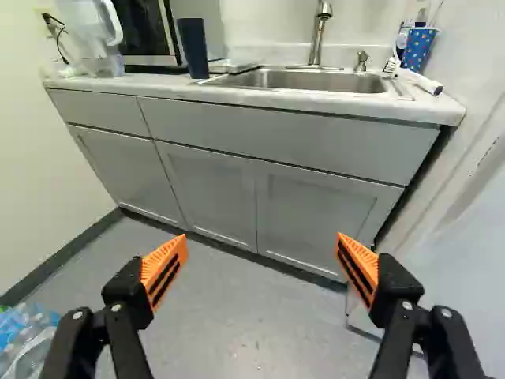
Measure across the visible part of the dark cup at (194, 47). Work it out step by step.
Real size ~ 8.0 cm
Endpoints: (183, 49), (206, 46)
Size in the image = sqrt((206 - 183)**2 + (49 - 46)**2) = 23 px
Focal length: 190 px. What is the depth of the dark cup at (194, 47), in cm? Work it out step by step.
Depth = focal length * real size / size in the image = 190 * 8.0 / 23 = 66.1 cm
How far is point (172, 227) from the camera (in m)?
1.270
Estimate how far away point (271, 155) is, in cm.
61.8
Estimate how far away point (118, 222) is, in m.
1.316
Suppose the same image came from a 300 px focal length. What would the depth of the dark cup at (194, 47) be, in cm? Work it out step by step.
Depth = focal length * real size / size in the image = 300 * 8.0 / 23 = 104.3 cm
